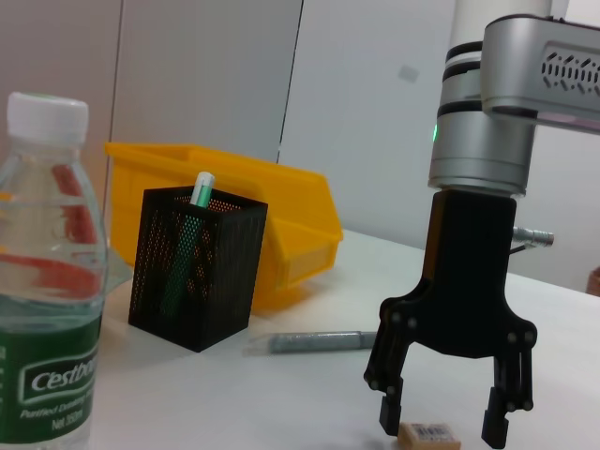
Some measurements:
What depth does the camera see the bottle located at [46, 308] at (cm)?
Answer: 23.7 centimetres
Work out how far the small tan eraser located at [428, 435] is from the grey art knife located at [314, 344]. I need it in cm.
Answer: 13.6 centimetres
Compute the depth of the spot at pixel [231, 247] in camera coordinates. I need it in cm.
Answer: 43.2 centimetres
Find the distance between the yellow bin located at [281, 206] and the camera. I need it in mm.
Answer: 632 millimetres
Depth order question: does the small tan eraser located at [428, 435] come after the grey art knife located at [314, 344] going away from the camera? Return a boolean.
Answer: False
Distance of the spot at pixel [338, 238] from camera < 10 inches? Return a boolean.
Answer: False
